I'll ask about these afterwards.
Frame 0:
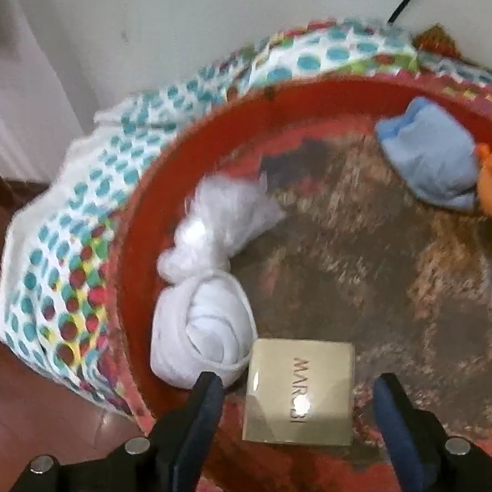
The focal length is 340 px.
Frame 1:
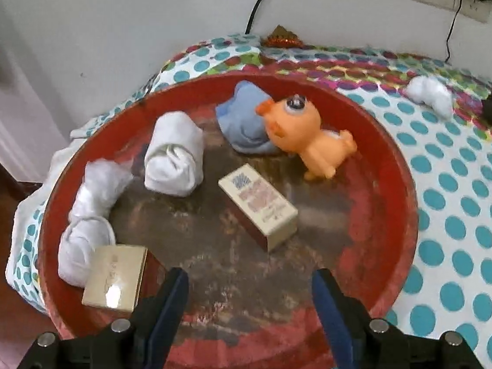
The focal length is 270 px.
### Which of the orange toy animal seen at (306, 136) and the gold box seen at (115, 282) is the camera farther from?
The orange toy animal.

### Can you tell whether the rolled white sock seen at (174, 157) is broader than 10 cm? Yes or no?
No.

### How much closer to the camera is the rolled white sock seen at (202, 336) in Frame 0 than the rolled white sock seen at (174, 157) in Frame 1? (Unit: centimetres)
6.8 cm.

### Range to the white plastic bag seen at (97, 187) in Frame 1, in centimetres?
About 21.2 cm.

